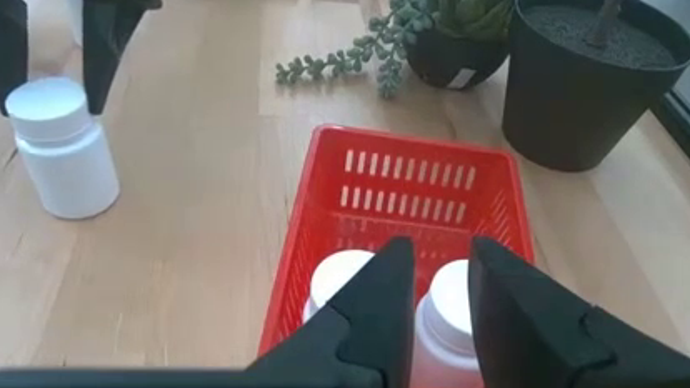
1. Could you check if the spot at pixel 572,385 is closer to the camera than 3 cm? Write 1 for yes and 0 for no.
0
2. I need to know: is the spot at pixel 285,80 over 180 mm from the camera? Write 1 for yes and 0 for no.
1
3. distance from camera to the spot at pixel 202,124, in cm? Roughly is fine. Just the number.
38
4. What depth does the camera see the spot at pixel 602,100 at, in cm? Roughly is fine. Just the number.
33
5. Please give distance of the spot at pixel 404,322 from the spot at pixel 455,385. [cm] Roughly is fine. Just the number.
16
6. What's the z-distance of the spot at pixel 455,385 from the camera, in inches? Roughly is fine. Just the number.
9
